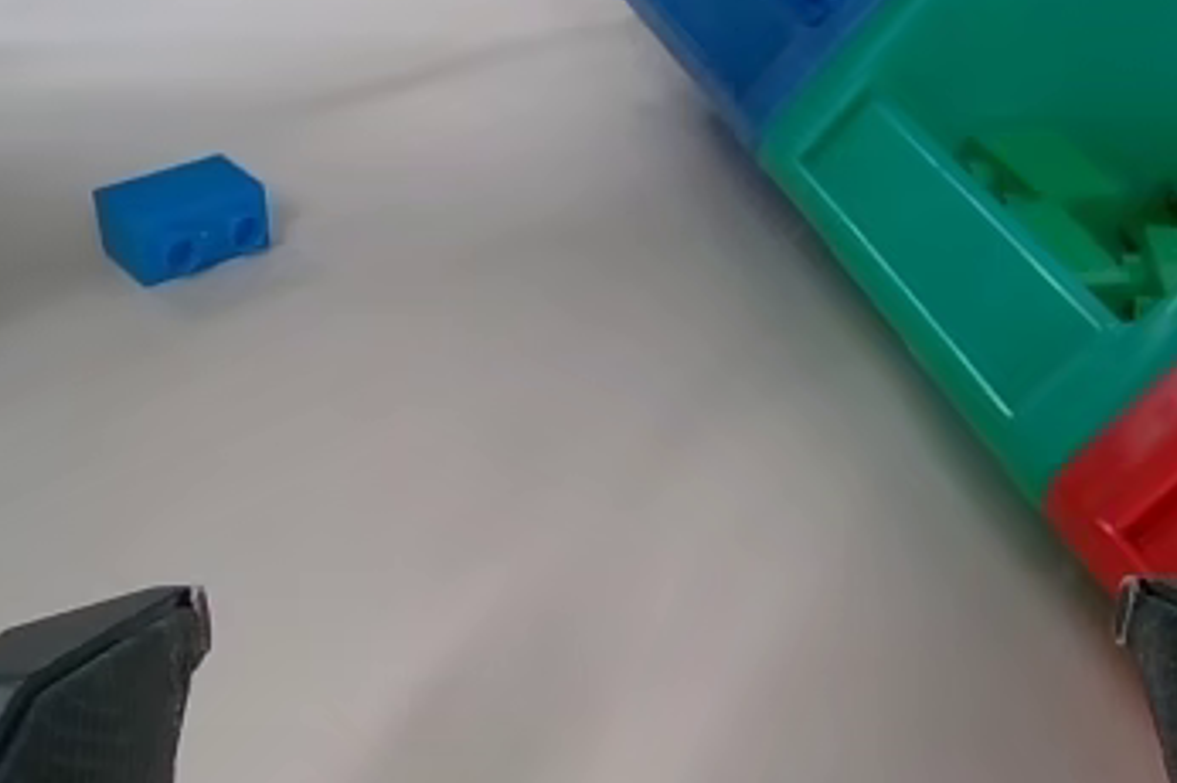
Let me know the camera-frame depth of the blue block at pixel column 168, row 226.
27.3 centimetres
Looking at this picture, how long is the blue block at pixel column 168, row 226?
3.4 centimetres
